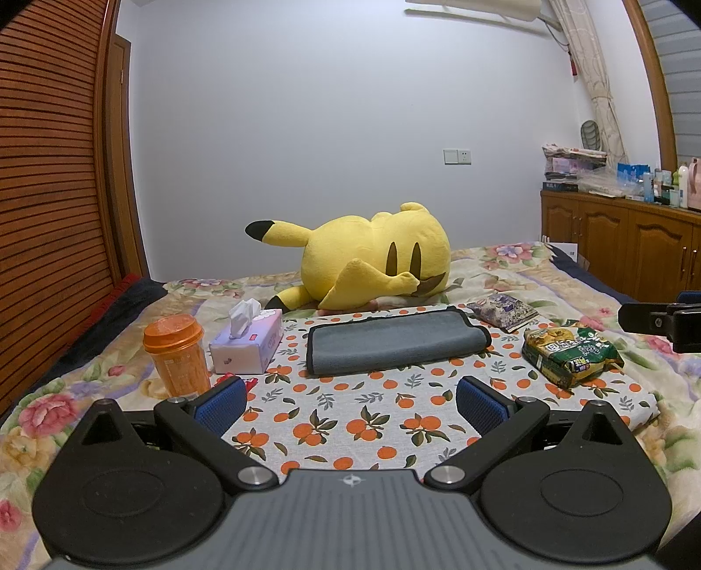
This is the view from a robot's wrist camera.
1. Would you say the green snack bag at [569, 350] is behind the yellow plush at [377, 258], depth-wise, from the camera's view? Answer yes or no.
No.
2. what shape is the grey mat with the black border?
It's a flat rectangle.
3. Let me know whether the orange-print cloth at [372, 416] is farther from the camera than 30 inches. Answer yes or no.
No.
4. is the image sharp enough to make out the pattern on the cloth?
Yes, the printed fruit and leaves on the cloth are clear.
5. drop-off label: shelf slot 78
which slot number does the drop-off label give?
Slot 78
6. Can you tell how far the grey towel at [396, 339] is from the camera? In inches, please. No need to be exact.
22
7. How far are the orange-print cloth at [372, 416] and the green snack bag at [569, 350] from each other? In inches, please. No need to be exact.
12
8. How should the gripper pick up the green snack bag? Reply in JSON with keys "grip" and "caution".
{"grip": "pinch gently along an edge or seam", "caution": "avoid squeezing the middle, it could crush the contents or burst the bag"}
